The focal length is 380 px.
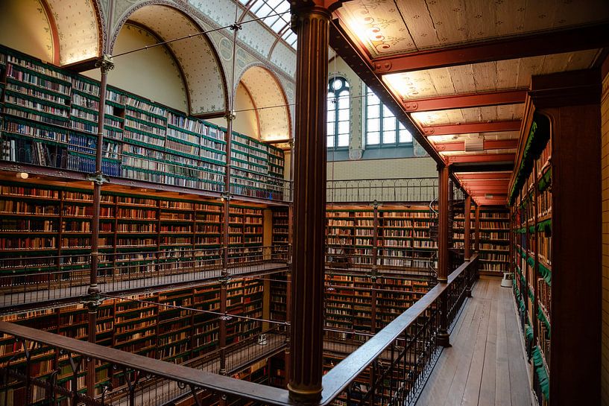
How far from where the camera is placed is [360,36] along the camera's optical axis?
2.23 metres

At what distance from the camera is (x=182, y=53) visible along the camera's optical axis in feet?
30.6

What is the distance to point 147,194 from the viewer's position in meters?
8.55

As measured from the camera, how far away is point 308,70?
157 centimetres

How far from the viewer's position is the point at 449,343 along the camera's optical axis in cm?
422

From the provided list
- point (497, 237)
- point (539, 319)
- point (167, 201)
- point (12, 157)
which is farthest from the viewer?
point (497, 237)

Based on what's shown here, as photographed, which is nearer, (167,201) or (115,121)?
(115,121)

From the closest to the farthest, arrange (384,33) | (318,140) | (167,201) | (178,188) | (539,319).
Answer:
(318,140) → (384,33) → (539,319) → (178,188) → (167,201)

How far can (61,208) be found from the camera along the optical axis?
22.3ft

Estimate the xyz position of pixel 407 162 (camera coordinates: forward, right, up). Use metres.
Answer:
(12.41, 3.38, 1.32)

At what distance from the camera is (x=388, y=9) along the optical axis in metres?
1.95

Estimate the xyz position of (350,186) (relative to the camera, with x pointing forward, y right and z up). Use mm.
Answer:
(13148, 1606, 570)

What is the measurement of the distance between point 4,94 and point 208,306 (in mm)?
6441

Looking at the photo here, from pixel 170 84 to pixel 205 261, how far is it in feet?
15.0

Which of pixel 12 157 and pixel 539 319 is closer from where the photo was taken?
pixel 539 319

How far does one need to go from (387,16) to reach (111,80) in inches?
298

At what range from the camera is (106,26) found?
253 inches

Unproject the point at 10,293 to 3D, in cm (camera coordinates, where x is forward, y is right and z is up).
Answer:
(575, -447, -137)

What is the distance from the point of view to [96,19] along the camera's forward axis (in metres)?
6.37

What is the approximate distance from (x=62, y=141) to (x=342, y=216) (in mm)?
7905

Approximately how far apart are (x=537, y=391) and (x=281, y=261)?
358 inches

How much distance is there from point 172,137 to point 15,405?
5859 mm

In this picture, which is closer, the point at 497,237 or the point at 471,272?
the point at 471,272
